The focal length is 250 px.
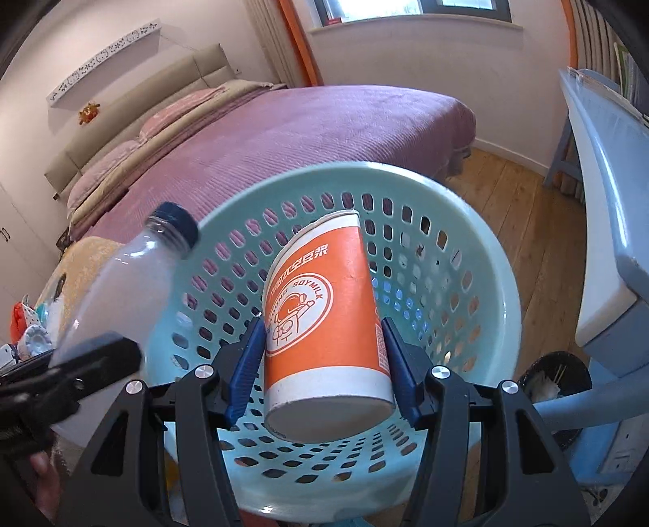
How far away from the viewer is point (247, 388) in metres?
0.09

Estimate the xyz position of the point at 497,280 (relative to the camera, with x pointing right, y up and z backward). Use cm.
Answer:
(10.4, -1.0, -12.4)

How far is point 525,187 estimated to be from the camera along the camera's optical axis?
101.1 cm

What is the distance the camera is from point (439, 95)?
73.9cm

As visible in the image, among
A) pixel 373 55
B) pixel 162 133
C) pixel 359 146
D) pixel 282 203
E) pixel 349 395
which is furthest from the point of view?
pixel 373 55

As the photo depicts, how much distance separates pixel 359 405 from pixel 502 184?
1.45 meters

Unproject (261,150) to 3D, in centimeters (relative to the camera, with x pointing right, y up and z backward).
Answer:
(-19.5, 35.2, -70.6)

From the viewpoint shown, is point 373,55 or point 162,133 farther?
point 373,55

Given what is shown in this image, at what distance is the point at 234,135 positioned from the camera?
922mm

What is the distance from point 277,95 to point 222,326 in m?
1.50

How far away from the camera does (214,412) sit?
62 mm

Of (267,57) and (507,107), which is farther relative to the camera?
(267,57)

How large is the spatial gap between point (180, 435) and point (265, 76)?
110.58 inches

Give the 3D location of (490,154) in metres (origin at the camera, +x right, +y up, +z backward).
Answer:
(1.064, 0.699, -1.236)

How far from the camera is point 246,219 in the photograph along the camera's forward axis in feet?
0.78

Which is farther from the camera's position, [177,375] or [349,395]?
[177,375]

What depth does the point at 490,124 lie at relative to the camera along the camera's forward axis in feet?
3.66

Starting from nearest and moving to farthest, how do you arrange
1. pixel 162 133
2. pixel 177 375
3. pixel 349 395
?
pixel 349 395 → pixel 177 375 → pixel 162 133

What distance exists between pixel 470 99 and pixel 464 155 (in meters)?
0.61

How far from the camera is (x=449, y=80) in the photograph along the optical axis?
109.4 centimetres

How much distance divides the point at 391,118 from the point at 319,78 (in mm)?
1672

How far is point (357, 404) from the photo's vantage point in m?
0.08

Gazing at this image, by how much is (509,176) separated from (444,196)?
141.2 centimetres
